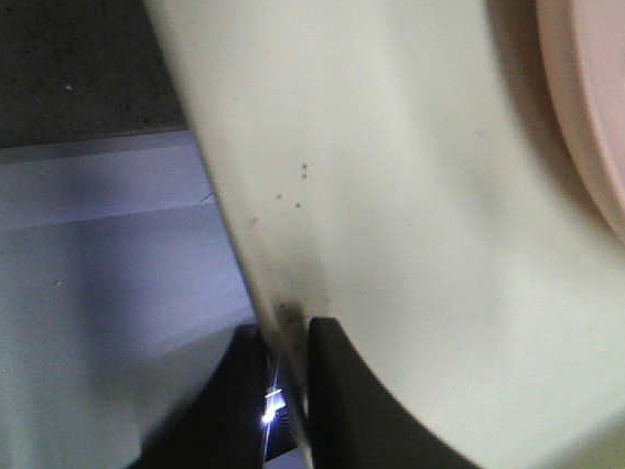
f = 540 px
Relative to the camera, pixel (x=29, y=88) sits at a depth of 23 centimeters.
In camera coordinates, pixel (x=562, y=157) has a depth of 15 centimeters.
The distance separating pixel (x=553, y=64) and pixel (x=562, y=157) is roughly 4 centimeters.
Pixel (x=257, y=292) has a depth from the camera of 13 centimeters.
